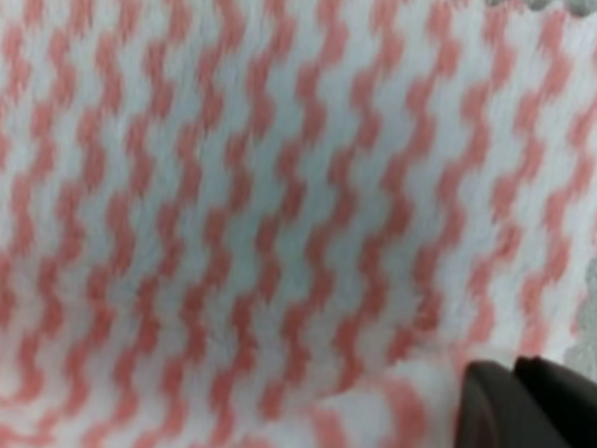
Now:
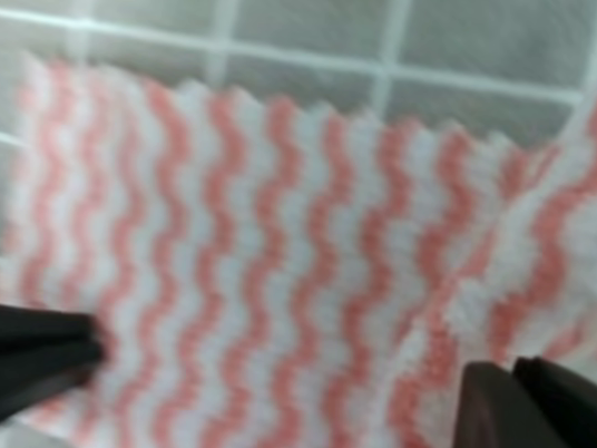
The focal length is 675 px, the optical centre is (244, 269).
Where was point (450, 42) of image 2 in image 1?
out of view
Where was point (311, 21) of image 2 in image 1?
out of view
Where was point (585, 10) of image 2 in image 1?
out of view
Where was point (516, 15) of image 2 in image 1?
out of view
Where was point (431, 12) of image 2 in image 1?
out of view
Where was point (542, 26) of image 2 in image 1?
out of view
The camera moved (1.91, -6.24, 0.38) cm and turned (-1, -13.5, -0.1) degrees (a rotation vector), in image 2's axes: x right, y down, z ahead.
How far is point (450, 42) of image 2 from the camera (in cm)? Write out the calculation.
Same point in image 1: out of view, so can't triangulate
Depth ≈ 18.0 cm
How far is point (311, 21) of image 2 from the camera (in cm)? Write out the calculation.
Same point in image 1: out of view, so can't triangulate
Depth ≈ 19.5 cm
